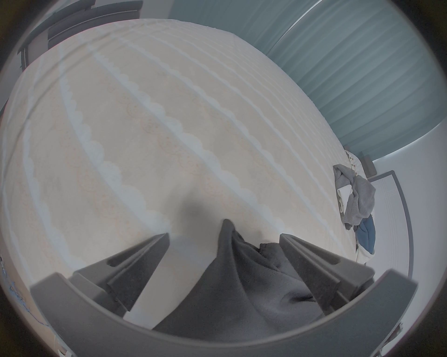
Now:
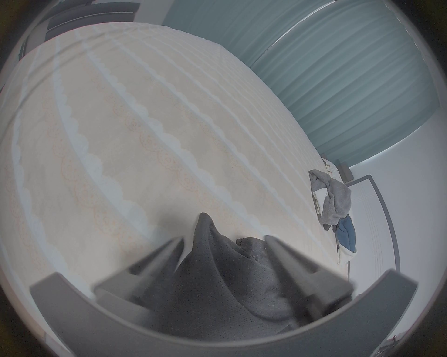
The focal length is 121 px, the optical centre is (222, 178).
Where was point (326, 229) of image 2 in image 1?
[347, 228]
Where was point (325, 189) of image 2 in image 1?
[349, 186]
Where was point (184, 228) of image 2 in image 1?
[208, 234]
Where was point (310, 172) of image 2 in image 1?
[334, 167]
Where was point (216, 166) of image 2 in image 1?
[241, 167]
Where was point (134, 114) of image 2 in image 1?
[150, 115]
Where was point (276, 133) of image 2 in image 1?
[300, 125]
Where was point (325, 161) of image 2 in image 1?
[348, 154]
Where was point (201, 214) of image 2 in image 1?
[224, 220]
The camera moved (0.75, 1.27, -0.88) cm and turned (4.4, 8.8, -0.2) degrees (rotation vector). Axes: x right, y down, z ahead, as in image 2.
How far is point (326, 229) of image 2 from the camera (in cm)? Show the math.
In image 1: (347, 228)
Lens distortion: too large to triangulate
Depth ≈ 33.5 cm
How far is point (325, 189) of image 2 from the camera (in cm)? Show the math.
In image 1: (349, 186)
Lens distortion: too large to triangulate
Depth ≈ 35.1 cm
